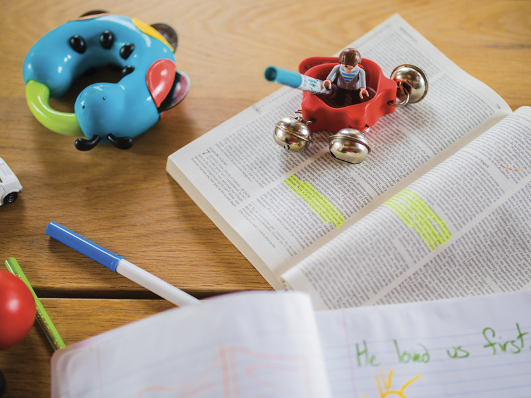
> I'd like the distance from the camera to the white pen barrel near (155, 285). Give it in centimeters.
28.4 centimeters
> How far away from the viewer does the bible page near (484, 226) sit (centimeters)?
30.1 centimeters
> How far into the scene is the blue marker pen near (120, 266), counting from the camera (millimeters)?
289 millimeters
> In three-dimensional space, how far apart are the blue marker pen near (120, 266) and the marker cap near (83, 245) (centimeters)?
2.7 centimeters
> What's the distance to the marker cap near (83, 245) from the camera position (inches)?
11.6 inches
